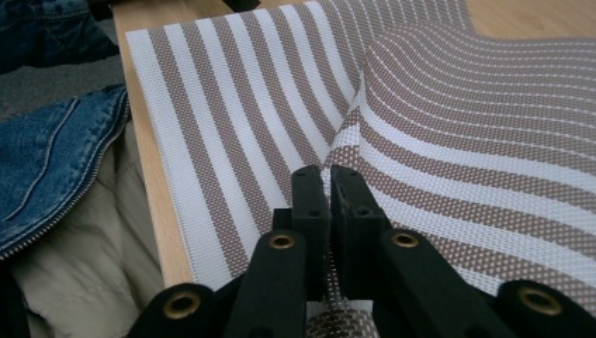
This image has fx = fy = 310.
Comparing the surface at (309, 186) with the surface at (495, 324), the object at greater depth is the surface at (309, 186).
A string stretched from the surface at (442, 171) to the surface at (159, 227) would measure 18.0 centimeters.
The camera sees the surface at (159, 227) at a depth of 17.6 centimeters.
